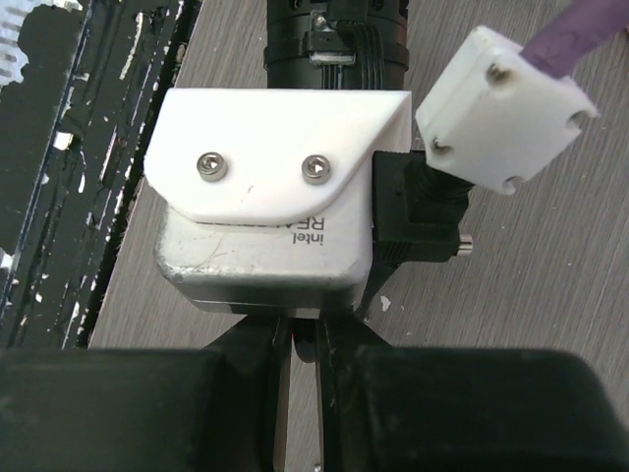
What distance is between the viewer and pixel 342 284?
70 millimetres

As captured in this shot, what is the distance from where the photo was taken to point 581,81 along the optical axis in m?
0.263

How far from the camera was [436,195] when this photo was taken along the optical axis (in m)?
0.072

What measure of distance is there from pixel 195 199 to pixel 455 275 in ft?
0.770

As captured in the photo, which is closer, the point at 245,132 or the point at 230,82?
the point at 245,132

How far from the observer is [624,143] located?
10.36 inches

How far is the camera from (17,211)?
27.3 cm

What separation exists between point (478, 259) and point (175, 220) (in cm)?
24.2

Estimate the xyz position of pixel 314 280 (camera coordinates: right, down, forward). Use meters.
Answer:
(0.001, 0.007, 0.070)

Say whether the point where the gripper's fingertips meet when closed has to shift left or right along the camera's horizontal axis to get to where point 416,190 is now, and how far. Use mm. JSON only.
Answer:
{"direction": "right", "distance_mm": 23}

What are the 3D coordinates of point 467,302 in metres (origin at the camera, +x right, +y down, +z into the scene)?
(0.111, 0.043, 0.269)

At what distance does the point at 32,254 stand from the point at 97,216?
5.5 cm

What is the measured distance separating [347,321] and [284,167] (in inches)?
1.79

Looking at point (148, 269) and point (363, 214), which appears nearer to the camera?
point (363, 214)

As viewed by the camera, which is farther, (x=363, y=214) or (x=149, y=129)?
(x=149, y=129)

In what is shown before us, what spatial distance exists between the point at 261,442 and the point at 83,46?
30.7 cm

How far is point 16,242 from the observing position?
0.274 metres

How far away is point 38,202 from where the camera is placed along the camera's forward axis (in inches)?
10.84

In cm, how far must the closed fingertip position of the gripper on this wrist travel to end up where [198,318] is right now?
15.2

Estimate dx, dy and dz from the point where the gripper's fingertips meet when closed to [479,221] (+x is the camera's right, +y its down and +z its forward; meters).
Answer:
(0.120, -0.031, 0.118)

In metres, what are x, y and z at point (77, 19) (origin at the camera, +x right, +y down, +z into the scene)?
(-0.163, -0.155, 0.268)

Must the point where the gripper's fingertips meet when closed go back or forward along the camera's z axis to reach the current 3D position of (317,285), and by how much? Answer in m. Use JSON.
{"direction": "back", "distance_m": 0.079}

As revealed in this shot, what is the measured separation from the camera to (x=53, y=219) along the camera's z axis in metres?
0.276

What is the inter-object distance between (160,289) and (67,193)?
3.81 inches

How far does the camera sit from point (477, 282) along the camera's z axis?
0.268m
